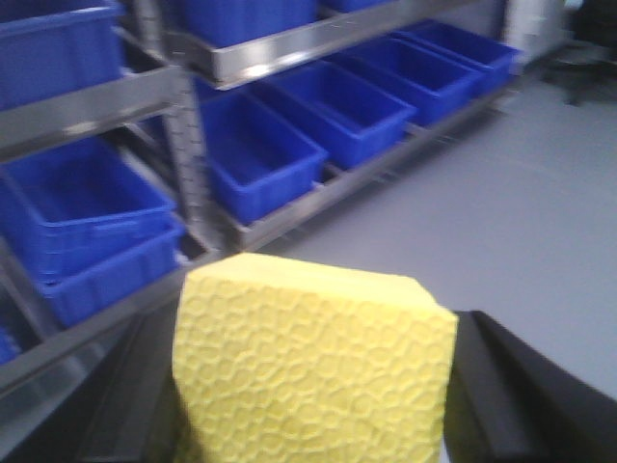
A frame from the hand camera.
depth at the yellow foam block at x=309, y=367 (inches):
4
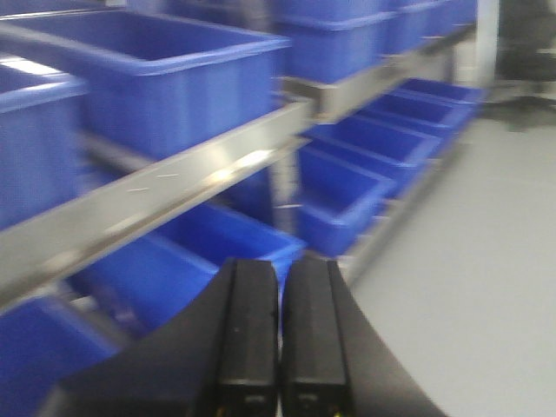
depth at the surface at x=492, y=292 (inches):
62
